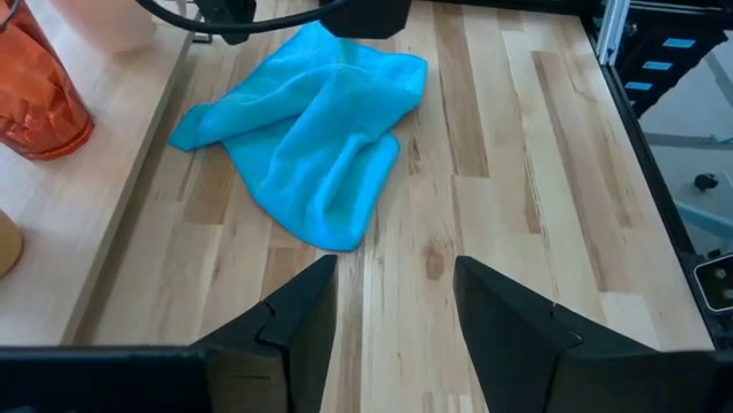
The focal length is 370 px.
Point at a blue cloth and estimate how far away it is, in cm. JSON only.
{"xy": [301, 122], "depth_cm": 37.5}
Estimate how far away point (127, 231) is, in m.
0.33
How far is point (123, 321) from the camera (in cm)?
29.7
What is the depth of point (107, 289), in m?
0.31
